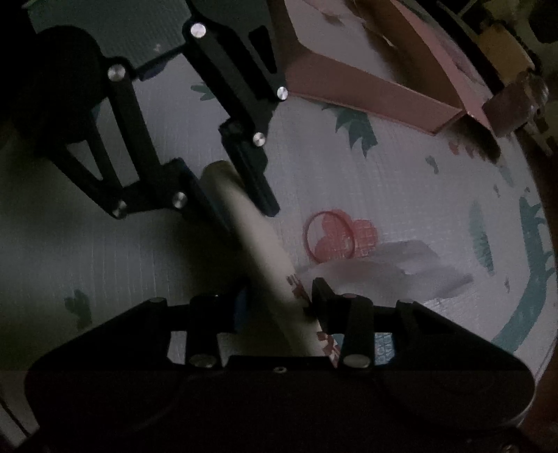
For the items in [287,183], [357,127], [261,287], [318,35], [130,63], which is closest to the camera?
[130,63]

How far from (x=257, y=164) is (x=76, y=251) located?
0.14 m

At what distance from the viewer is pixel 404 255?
21.2 cm

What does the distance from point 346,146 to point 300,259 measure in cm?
11.9

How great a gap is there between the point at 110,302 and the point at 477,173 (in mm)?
462

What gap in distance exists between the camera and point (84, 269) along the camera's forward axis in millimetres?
137

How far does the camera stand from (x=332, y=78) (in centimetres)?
20.8

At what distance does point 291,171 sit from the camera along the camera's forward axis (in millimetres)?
205

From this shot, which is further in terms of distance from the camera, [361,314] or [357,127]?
[357,127]

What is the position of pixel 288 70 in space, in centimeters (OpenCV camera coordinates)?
(0.7, -13.6, 20.0)

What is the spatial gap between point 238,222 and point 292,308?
5.0 centimetres

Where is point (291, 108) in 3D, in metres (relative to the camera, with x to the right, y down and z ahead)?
(0.011, -0.109, 0.227)

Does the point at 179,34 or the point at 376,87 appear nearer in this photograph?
the point at 179,34

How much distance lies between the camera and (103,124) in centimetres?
17.0

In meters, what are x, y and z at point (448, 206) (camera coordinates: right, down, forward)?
(0.195, -0.022, 0.256)

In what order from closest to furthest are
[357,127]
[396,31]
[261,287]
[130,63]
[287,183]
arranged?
1. [130,63]
2. [261,287]
3. [287,183]
4. [357,127]
5. [396,31]

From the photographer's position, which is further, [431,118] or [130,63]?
[431,118]

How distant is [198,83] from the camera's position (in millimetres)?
207

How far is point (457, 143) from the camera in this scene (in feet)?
1.02

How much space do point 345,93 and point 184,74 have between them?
0.16 m

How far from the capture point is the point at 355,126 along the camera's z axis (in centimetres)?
24.5

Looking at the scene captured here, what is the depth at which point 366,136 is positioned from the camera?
0.802ft

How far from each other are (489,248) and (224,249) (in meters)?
0.33
